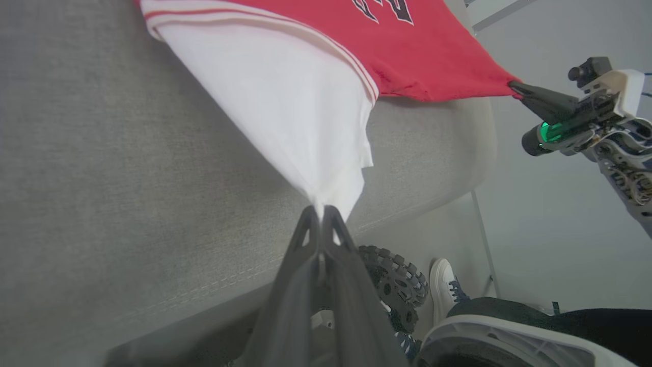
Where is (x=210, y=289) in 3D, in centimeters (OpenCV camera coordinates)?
(-6.4, 6.3, 14.0)

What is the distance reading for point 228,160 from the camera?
0.149 meters

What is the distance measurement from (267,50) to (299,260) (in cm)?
11.5

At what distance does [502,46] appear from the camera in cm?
88.0

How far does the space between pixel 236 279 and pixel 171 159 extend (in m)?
0.078

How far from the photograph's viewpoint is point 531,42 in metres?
0.822

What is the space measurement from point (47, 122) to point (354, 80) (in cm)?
15.2

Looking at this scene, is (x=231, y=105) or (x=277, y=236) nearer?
(x=231, y=105)

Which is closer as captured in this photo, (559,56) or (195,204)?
(195,204)

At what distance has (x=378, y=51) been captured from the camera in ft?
0.769

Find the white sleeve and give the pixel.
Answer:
(285, 102)

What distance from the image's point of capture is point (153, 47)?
125 millimetres

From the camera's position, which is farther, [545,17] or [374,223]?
[545,17]

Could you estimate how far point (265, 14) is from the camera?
0.461ft

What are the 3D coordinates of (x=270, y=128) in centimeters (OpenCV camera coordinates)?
(-2.6, -2.3, 11.9)

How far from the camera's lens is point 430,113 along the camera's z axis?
0.324 metres

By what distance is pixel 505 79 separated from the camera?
0.313m

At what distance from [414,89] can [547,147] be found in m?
0.211
